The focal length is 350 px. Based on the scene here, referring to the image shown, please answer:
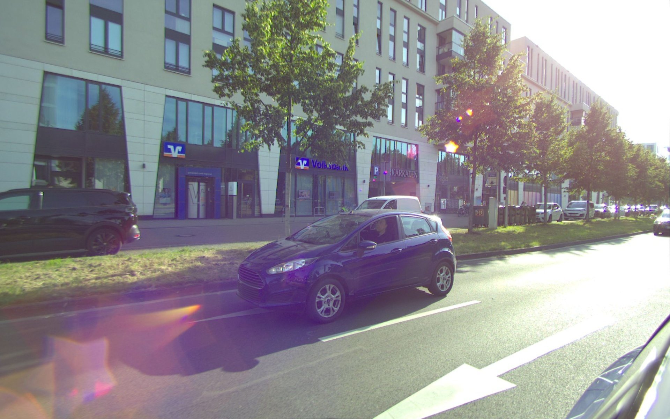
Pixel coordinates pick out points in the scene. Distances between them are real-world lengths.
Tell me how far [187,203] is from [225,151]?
154 inches

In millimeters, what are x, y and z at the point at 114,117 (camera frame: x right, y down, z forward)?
(-11320, -4422, 18186)

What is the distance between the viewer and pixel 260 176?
2359 centimetres

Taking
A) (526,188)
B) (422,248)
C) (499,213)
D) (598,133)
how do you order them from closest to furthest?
(422,248)
(499,213)
(598,133)
(526,188)

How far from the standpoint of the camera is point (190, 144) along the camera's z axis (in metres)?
20.8

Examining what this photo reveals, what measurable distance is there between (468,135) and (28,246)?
1586cm

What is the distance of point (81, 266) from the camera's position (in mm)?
6865

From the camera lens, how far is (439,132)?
51.7ft

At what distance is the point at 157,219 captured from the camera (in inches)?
775

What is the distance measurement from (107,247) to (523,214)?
24.2m

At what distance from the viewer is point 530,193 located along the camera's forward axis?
54.0 meters

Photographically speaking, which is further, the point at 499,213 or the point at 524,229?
the point at 499,213

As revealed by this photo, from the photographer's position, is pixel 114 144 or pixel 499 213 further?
pixel 499 213

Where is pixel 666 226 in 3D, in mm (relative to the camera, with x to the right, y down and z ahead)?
(19688, 1190, 20303)

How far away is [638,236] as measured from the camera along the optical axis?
17900 mm

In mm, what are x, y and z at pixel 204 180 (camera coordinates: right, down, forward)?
(-7752, -1482, 21350)

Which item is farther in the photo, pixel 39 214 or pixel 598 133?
pixel 598 133

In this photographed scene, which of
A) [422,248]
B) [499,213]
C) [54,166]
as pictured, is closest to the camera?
[422,248]

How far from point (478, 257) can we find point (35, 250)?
11.5 metres

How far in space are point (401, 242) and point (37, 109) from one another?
18.8 meters

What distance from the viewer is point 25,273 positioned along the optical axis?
6.30m

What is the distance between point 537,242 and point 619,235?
26.8 feet

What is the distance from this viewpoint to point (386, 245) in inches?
205
